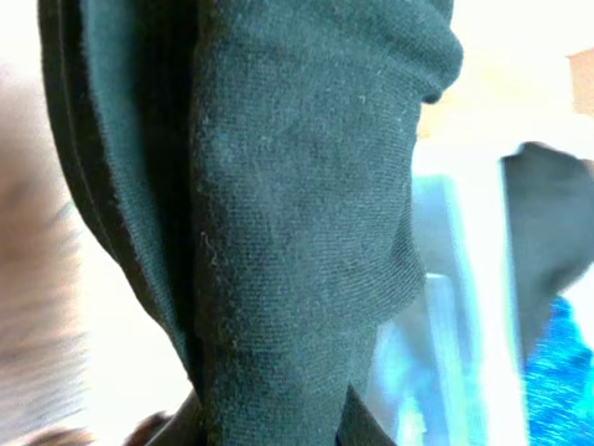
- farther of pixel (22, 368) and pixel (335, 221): pixel (22, 368)
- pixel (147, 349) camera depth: 9.1 in
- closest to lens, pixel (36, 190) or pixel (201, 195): pixel (201, 195)
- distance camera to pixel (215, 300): 2.5 in
